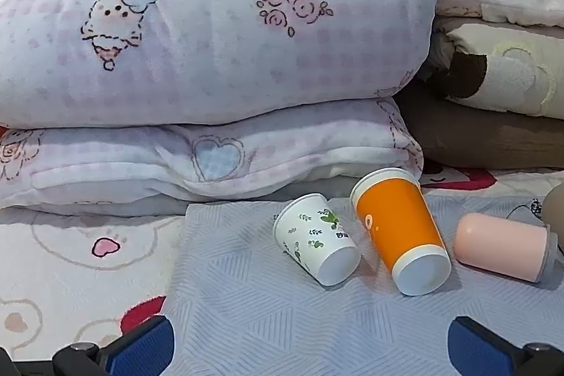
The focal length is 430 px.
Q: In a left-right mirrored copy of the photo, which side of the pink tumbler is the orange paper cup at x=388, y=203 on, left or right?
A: right
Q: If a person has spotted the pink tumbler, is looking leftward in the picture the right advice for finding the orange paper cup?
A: yes
